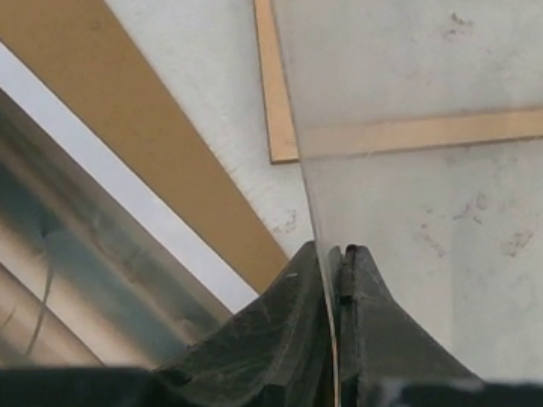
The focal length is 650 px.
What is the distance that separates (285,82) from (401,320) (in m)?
0.283

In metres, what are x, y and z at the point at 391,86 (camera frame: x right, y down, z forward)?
(0.070, -0.068, 0.371)

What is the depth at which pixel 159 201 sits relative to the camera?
1.192ft

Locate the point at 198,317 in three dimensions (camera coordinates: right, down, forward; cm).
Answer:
(-3.8, 6.1, 36.2)

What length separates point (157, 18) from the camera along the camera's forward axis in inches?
14.69

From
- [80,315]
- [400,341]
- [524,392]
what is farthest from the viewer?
[80,315]

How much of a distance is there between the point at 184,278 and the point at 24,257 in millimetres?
82

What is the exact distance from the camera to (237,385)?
0.238ft

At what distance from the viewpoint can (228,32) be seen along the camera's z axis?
0.374 m

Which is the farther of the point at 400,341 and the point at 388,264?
the point at 388,264

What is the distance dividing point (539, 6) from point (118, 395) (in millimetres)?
404

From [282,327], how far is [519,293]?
1.021 feet

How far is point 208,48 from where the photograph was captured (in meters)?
0.373

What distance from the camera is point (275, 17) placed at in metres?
0.369

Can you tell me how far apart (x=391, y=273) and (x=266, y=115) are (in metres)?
0.113

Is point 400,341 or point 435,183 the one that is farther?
point 435,183

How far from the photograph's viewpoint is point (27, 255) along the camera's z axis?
0.361 m

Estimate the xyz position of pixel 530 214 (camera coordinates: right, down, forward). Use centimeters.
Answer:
(15.3, 0.7, 37.1)

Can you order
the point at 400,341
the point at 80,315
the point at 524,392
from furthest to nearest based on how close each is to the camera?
the point at 80,315
the point at 400,341
the point at 524,392

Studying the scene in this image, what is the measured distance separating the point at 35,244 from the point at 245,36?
0.520ft

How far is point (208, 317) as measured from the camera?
362 millimetres

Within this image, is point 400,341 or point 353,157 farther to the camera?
point 353,157

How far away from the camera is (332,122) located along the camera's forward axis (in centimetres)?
36.9
